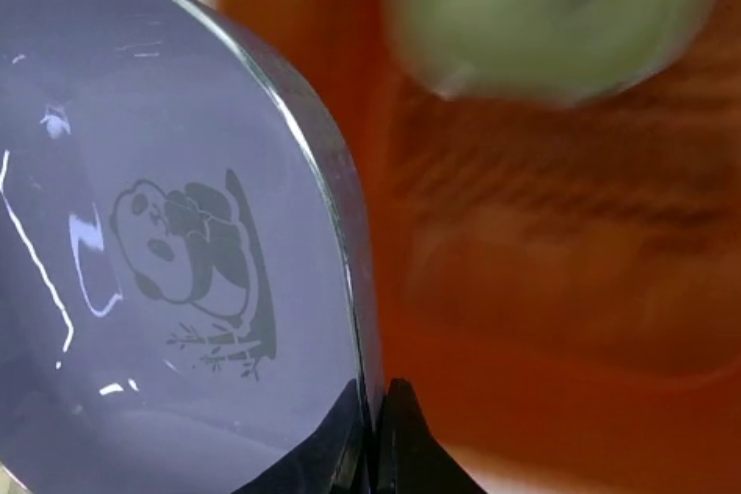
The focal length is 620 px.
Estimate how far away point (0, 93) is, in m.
0.167
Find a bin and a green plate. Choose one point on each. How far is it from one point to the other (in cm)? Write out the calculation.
Bin: pixel (594, 322), depth ≈ 34.1 cm
Green plate: pixel (563, 10), depth ≈ 30.7 cm
Gap in the image plane ≈ 16.0 cm
Depth gap = 34.1 − 30.7 = 3.4 cm
Distance = √(gap in the image plane² + depth gap²) = √(16.0² + 3.4²) = 16.4 cm
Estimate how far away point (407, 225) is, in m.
0.374
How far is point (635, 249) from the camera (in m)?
0.329
